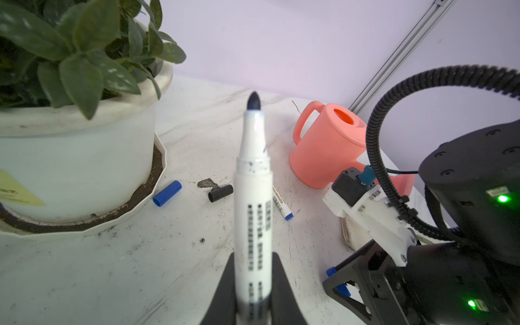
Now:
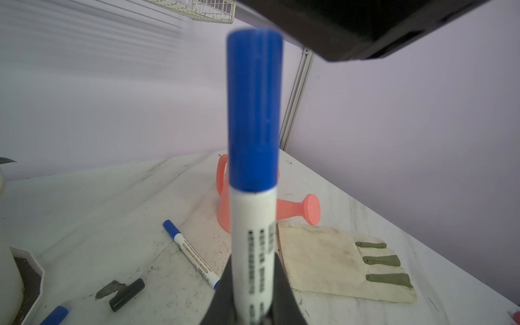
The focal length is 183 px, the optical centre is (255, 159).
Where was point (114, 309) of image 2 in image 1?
[211, 200]
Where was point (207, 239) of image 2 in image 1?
[280, 175]
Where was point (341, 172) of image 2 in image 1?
[414, 163]
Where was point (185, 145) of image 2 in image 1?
[266, 81]
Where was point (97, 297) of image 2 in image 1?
[198, 186]
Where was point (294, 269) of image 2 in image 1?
[353, 232]
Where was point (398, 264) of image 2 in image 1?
hidden
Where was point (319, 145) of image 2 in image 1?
[401, 125]
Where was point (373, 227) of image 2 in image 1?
hidden
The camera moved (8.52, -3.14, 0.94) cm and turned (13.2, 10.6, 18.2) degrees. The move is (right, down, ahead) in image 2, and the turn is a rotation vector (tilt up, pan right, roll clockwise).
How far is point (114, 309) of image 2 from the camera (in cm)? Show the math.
In image 1: (211, 200)
Lens distortion: small, but non-square pixels can throw off triangulation
Depth by eye: about 20.4 cm
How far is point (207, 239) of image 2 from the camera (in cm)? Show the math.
In image 1: (280, 175)
Lens distortion: small, but non-square pixels can throw off triangulation
Depth by eye: about 31.5 cm
